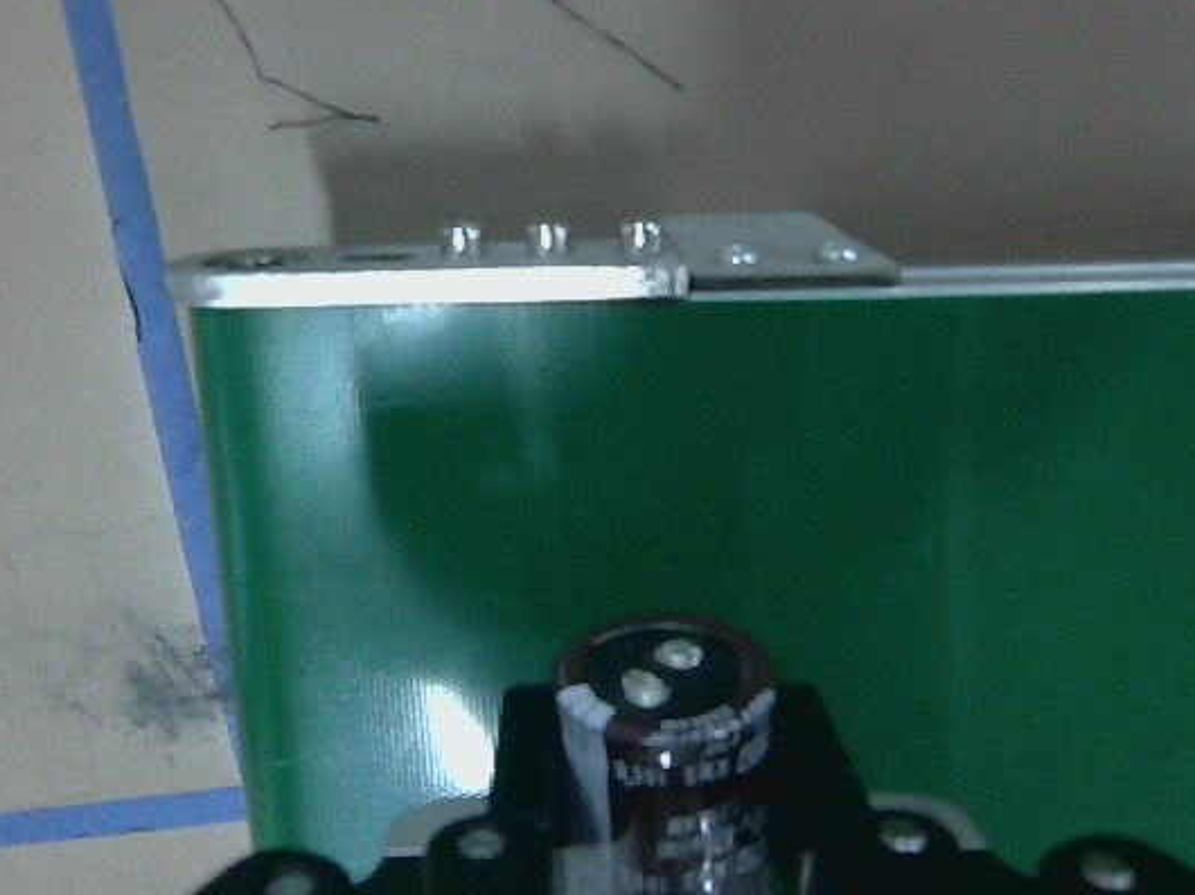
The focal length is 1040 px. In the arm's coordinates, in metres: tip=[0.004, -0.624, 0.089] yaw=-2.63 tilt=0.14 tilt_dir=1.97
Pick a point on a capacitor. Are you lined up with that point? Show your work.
Capacitor: at (666, 756)
Spot straight below the gripper: (657, 749)
Offset right in the picture ≈ -0.001 m
Offset up in the picture ≈ 0.017 m
Picture right, in the arm's axes = (cos(yaw), sin(yaw)) = (cos(-2.63), sin(-2.63)) = (-0.872, -0.490)
Picture up, in the arm's axes = (-sin(yaw), cos(yaw)) = (0.490, -0.872)
Move = offset right × picture right + offset up × picture up = -0.001 × (-0.872, -0.490) + 0.017 × (0.490, -0.872) = (0.009, -0.014) m
Goal = tip + move = (0.004, -0.624) + (0.009, -0.014) = (0.013, -0.638) m
Distance to move = √(0.009² + (-0.014)²) = 0.017 m
Lined up (within 0.02 m)? 0.017 < 0.02, so yes
